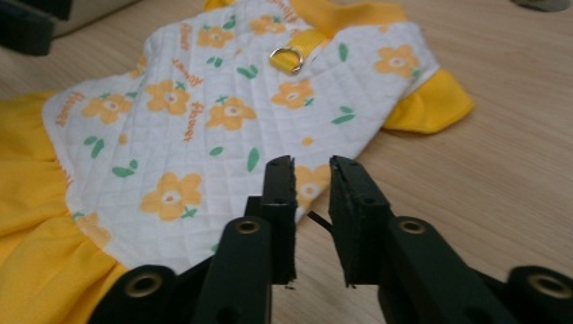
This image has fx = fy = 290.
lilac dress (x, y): lilac dress not found
camera-to-dress @ (203,115) distance: 182 mm
